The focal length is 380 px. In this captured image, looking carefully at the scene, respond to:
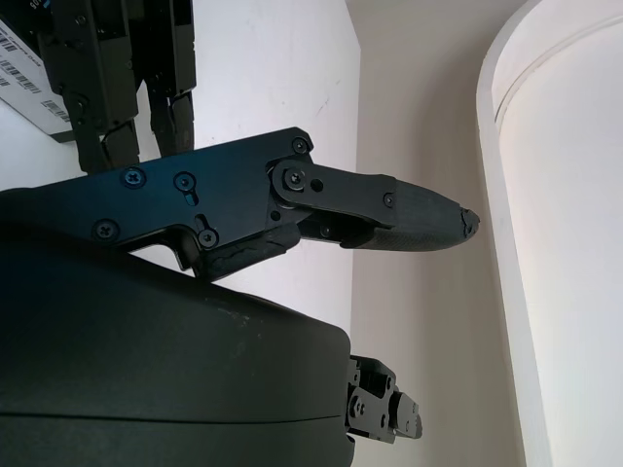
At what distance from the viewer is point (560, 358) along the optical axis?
2.143ft

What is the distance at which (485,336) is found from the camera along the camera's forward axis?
70.5cm

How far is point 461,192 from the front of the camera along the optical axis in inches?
31.98

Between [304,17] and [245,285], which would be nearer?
[245,285]

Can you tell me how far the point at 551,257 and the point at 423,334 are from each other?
27.8 centimetres

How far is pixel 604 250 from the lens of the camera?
67.5 centimetres

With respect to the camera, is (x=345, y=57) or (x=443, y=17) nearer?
(x=345, y=57)

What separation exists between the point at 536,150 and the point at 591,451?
548mm

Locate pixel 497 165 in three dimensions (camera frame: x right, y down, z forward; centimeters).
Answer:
(31.6, -12.1, 67.6)

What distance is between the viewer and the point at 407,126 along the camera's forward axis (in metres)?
0.908

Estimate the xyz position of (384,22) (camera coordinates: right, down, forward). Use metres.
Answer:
(0.174, -0.565, 1.016)

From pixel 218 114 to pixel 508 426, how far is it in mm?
678

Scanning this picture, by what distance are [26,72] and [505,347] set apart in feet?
2.181

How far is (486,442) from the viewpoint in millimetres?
656

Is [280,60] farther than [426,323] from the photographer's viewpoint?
No

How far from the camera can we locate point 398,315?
0.775 metres

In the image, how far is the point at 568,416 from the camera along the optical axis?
0.623m
